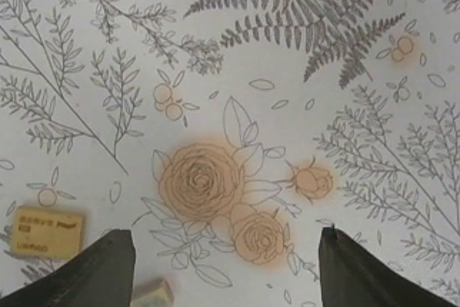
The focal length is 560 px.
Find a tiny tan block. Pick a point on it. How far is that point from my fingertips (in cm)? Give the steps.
Where the fingertips would meet: pixel (225, 241), depth ~ 14.9 cm
Tiny tan block: pixel (45, 233), depth ~ 26.8 cm
Forward = object depth - fingertip depth = 26.8 - 14.9 = 11.9 cm
Right of the fingertips ~ -8.7 cm
Down from the fingertips ~ 1.2 cm
Distance = sqrt(forward**2 + right**2 + down**2) = sqrt(11.9**2 + (-8.7)**2 + 1.2**2) = 14.8 cm
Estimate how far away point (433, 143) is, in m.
0.291
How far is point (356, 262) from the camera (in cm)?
11.6
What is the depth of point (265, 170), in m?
0.285
